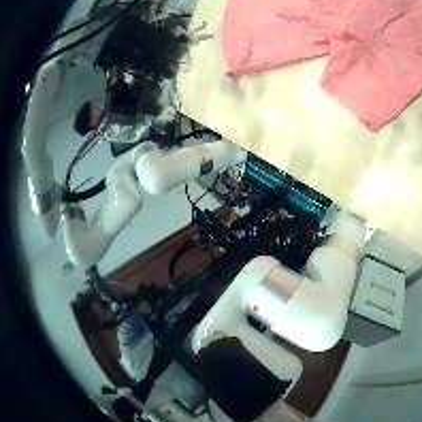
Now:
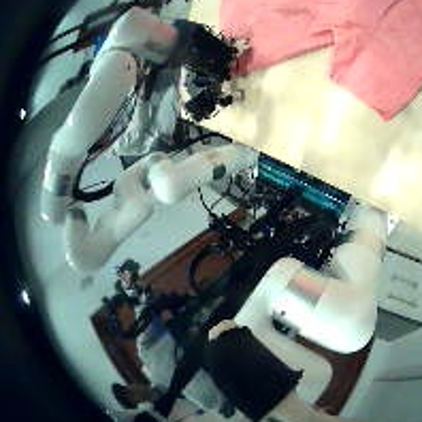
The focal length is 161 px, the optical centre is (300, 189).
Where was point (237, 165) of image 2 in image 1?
[225, 162]
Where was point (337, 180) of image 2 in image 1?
[319, 185]
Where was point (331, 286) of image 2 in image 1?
[304, 286]
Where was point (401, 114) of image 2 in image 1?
[387, 127]
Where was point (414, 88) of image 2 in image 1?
[401, 104]
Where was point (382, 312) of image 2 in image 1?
[359, 317]
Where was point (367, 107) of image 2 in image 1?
[354, 119]
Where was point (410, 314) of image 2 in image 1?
[387, 321]
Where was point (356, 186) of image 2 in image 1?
[337, 193]
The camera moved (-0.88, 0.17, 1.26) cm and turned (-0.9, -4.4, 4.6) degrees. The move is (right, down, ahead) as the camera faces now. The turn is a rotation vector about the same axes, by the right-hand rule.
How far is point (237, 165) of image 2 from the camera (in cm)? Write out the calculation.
Same point in image 1: (225, 162)
Lens distortion: small
With the camera's turn undone = (225, 162) rotated by (0.9, 4.4, -4.6) degrees = (237, 166)
Shift in y = 166 - 165 = 1 px, too small to triangulate
Depth by eye ≈ 48.5 cm
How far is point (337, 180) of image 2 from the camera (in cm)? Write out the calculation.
Same point in image 1: (319, 185)
Lens distortion: small
With the camera's turn undone = (319, 185) rotated by (0.9, 4.4, -4.6) degrees = (331, 180)
Shift in x = 331 - 337 = -6 px, too small to triangulate
Depth by eye ≈ 36.9 cm
